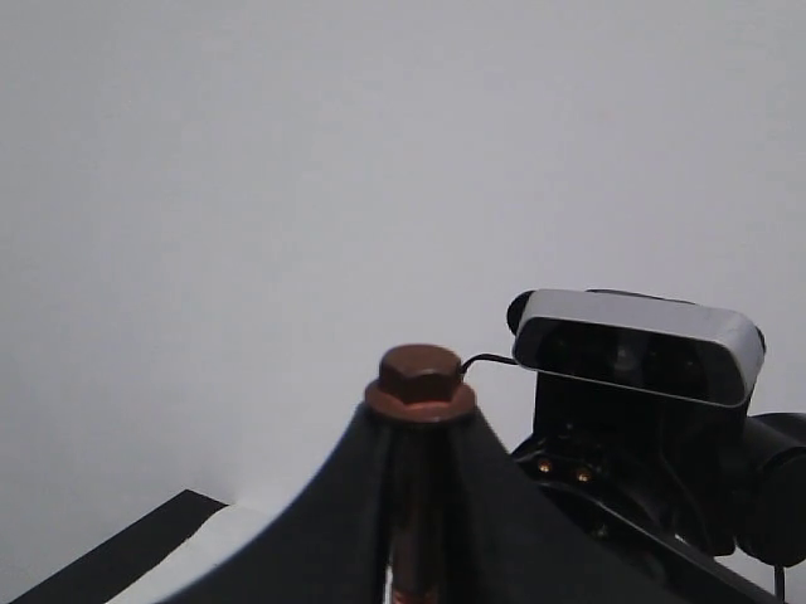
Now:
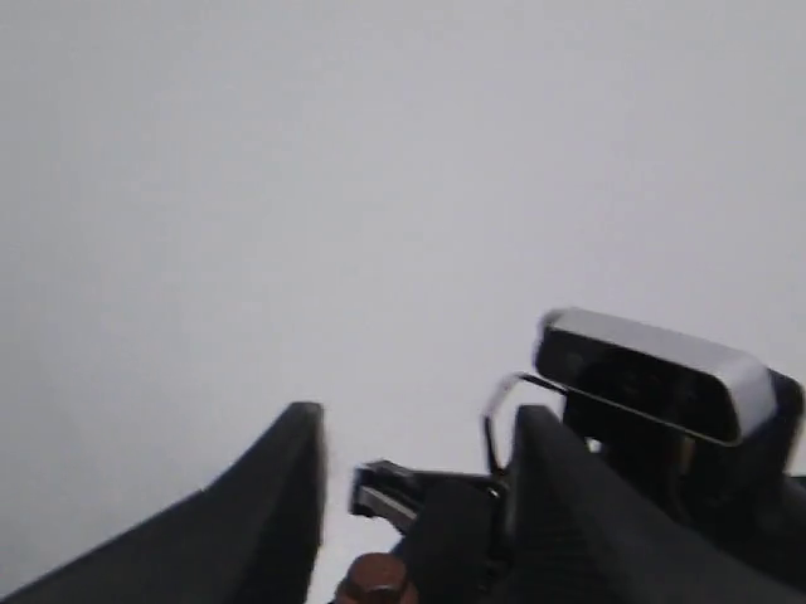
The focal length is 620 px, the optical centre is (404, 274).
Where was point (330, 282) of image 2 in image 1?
[255, 262]
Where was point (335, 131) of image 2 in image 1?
[241, 103]
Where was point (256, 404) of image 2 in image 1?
[193, 395]
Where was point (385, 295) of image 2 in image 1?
[314, 269]
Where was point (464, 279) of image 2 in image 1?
[391, 246]
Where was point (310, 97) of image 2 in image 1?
[210, 69]
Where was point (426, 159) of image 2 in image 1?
[339, 125]
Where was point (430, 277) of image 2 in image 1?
[356, 246]
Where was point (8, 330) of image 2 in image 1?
out of view
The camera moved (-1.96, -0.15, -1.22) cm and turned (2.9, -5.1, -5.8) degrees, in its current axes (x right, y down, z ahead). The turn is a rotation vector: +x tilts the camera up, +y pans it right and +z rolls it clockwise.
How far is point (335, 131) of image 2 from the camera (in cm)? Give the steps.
Match in image 1: (241, 103)
Lens distortion: small
Without the rotation = (241, 103) rotated by (-2.9, 5.1, 5.8) degrees = (316, 127)
Shift in x = 316 - 335 = -19 px
Pixels from centre = 316 - 404 = -88 px
Depth = (focal length * move right - pixels from centre * move ahead) / shift = (620 * (-1.96) - (-88) * (-1.22)) / (-19) = (-1215.2 - 107.36) / (-19) = -1322.56 / (-19) = 69.6 cm
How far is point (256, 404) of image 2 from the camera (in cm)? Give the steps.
Match in image 1: (193, 395)
Lens distortion: small
Without the rotation = (193, 395) rotated by (-2.9, 5.1, 5.8) degrees = (239, 405)
Shift in x = 239 - 256 = -17 px
Pixels from centre = 239 - 404 = -165 px
Depth = (focal length * move right - pixels from centre * move ahead) / shift = (620 * (-1.96) - (-165) * (-1.22)) / (-17) = (-1215.2 - 201.3) / (-17) = -1416.5 / (-17) = 83.3 cm
